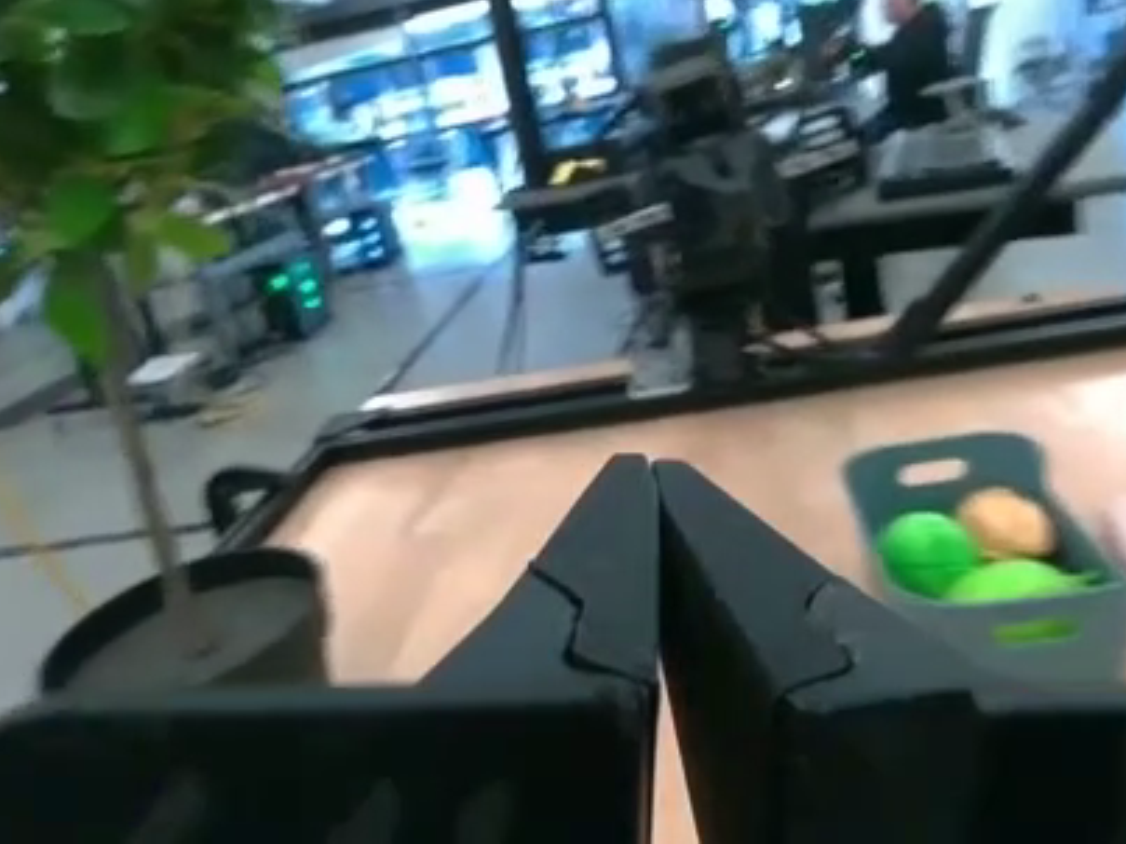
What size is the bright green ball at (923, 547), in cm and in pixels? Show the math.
Physical size ≈ 3.7 cm
Opposite edges: (899, 517), (951, 582)
Size in pixels = √((951 − 899)² + (582 − 517)²) = 83 px
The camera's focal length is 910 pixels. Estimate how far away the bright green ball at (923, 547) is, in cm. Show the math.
Depth = focal length × physical size ÷ size in pixels = 910 × 3.7 ÷ 83 = 40.6 cm
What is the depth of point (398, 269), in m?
4.984
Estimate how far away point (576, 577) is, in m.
0.074
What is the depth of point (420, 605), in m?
0.546
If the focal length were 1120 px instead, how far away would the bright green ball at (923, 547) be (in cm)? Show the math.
Depth = focal length × physical size ÷ size in pixels = 1120 × 3.7 ÷ 83 = 49.9 cm
